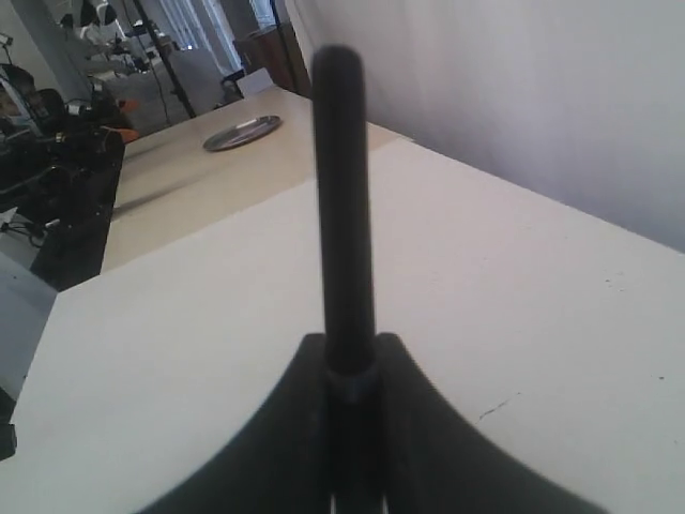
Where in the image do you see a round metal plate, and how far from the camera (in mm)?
[243, 133], 1774 mm

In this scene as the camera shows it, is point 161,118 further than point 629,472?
Yes

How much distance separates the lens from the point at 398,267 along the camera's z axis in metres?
0.698

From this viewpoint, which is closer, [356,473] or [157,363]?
[356,473]

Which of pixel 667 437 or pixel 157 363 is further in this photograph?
pixel 157 363

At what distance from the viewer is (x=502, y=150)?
0.962 metres

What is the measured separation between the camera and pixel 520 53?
0.806m

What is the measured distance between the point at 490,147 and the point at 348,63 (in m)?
0.960

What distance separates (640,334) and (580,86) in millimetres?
377

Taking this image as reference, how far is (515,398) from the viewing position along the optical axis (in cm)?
45.3

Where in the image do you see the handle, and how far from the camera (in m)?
(343, 193), 0.092 m

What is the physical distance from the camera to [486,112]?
0.966 metres

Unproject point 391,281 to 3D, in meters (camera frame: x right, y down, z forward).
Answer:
(0.064, 0.060, 0.676)

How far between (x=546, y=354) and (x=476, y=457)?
0.454 m

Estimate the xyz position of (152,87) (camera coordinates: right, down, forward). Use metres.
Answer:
(-1.162, -0.905, 3.276)

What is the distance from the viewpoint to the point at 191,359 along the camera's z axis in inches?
26.28

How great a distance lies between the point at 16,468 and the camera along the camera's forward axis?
0.588 meters

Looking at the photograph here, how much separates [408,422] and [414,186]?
0.847 m

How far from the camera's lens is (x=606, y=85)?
2.175 ft
